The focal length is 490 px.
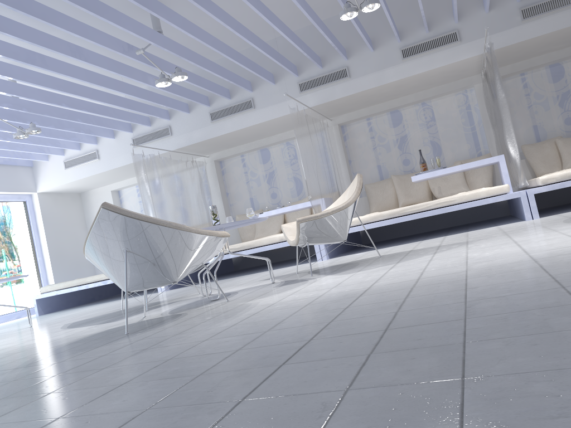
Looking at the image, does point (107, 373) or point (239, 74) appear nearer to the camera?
point (107, 373)

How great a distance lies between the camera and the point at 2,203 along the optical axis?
9.80 meters

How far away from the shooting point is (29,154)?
797cm

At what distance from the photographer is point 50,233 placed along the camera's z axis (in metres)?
8.49

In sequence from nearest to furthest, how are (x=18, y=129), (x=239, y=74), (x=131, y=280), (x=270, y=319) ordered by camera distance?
(x=270, y=319), (x=131, y=280), (x=18, y=129), (x=239, y=74)

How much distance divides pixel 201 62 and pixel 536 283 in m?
4.79

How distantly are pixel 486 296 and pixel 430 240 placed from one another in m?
3.56

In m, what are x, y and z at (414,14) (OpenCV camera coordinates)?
(1.61, -2.50, 6.18)

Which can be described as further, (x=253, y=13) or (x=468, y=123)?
(x=468, y=123)

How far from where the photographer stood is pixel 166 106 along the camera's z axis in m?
6.79

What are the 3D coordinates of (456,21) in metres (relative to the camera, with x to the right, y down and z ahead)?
(2.07, -2.32, 5.96)

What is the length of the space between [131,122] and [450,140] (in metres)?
4.64

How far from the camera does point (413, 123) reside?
7384 mm

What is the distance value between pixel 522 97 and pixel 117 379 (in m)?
6.85

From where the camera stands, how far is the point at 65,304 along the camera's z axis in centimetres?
762

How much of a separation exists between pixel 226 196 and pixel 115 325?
5.19 meters

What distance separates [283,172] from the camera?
813 centimetres

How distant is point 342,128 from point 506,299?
6433mm

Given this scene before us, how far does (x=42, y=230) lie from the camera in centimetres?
840

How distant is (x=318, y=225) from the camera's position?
3859 mm

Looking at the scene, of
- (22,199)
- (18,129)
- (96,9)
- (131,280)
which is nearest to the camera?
(131,280)

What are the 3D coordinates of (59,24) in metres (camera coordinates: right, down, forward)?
(-1.89, -1.59, 4.14)
